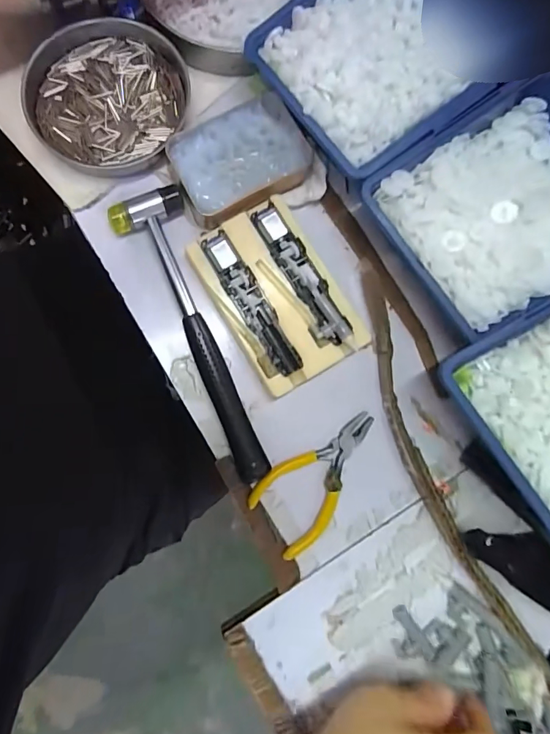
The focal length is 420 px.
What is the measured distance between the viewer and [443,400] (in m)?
0.37

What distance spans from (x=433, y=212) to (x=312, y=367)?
139 mm

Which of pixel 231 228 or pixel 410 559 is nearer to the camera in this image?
pixel 231 228

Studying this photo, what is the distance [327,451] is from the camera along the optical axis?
347 millimetres

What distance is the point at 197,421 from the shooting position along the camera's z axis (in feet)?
1.09

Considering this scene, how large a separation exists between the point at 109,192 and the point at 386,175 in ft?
0.72

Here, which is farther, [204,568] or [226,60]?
[204,568]

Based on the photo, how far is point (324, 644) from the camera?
13.47 inches

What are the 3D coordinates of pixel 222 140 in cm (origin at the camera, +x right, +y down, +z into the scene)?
(-4.9, -19.1, 32.9)

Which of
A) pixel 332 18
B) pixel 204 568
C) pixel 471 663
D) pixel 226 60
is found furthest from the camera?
pixel 204 568

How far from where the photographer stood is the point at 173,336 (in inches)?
13.13

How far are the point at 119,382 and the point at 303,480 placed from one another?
0.730 feet

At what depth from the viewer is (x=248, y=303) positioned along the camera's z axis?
323mm

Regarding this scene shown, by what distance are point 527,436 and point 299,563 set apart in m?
0.18

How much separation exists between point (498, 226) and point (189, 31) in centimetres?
28.8

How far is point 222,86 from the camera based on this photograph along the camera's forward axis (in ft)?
1.14

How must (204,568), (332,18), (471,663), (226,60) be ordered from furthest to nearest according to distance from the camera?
1. (204,568)
2. (471,663)
3. (226,60)
4. (332,18)

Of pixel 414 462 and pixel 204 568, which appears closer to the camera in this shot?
pixel 414 462

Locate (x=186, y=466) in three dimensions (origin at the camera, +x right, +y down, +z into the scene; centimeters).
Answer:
(-10.2, 9.9, 44.9)

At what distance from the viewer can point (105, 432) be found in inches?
17.02

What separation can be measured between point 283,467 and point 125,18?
0.39 meters

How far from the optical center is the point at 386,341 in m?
0.35

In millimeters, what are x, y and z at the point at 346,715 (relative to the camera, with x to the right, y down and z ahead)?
(35, 206, 296)
